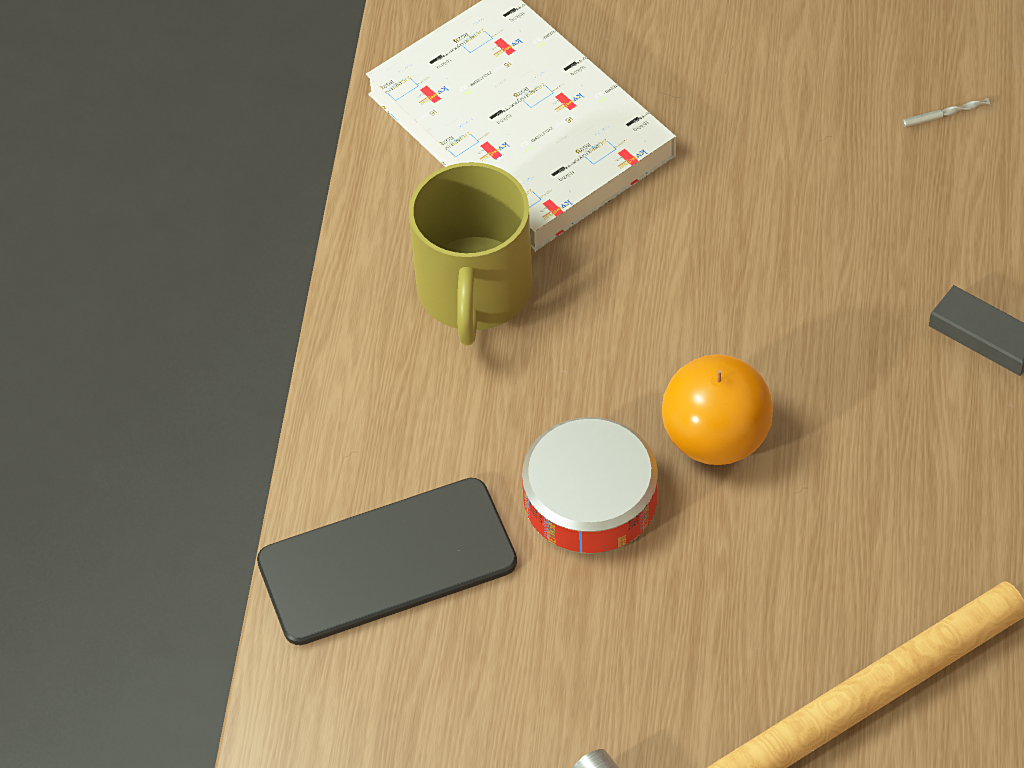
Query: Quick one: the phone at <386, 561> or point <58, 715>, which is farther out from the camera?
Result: point <58, 715>
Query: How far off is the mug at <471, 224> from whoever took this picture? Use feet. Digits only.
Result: 6.1
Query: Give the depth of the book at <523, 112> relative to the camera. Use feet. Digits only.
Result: 6.2
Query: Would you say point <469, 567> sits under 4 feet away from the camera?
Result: nope
